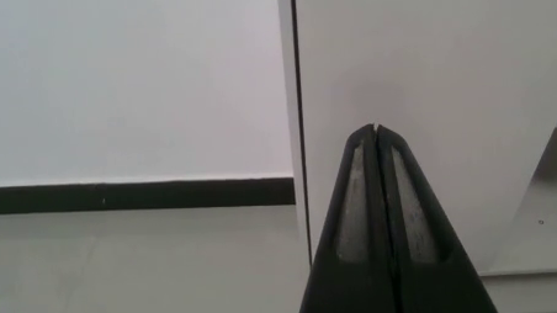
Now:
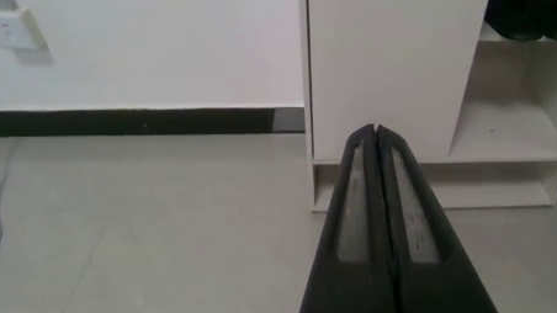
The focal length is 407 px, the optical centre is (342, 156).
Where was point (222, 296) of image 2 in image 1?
out of view
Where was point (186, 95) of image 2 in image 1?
[152, 167]
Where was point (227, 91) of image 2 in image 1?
[202, 162]
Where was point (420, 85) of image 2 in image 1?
[459, 201]
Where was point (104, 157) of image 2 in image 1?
[51, 244]
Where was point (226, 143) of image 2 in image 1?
[203, 222]
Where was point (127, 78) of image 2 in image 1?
[76, 150]
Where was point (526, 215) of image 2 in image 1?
out of view
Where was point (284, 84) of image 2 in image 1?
[273, 153]
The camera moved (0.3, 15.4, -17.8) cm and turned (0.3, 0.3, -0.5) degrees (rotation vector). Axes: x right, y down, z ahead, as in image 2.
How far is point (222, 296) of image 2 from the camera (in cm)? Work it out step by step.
In image 1: out of view, so can't triangulate
Depth: about 66.1 cm
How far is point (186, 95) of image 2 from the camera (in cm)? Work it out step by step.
In image 1: (152, 167)
Lens distortion: small
Without the rotation = (152, 167) rotated by (-0.3, -0.3, 0.5) degrees = (149, 167)
Shift in y = 167 - 95 = 72 px
Pixels from centre = 167 - 156 = 11 px
Depth = (focal length * move down - pixels from centre * move ahead) / shift = (407 * 15.4 - 11 * (-17.8)) / 72 = (6267.8 - (-195.8)) / 72 = 6463.6 / 72 = 89.8 cm
